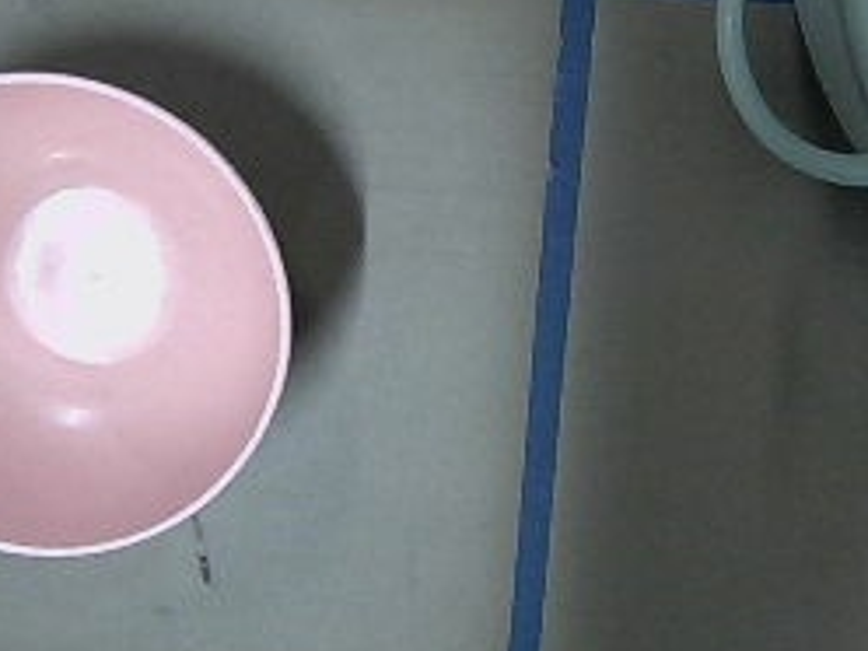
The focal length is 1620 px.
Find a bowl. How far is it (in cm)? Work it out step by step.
Pixel: (40, 274)
Edge pixels: (42, 75), (42, 554)
Size in the image = 554 - 75 = 479 px
Actual size ≈ 13.2 cm
Distance from the camera = focal length * actual size / size in the image = 1620 * 13.2 / 479 = 44.6 cm
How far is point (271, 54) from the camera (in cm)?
47.6
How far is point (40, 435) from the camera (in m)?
0.478
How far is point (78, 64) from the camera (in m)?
0.478
